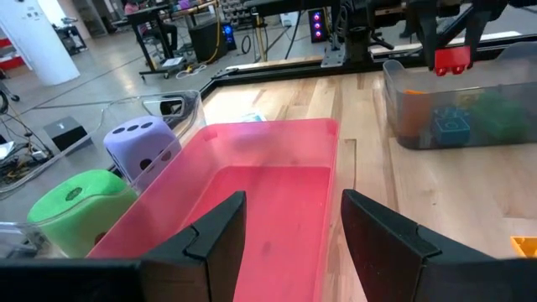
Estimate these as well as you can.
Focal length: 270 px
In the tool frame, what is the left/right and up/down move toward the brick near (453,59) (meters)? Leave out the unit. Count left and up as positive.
[-0.188, 0.052]

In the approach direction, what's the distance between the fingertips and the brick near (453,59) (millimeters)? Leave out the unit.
215

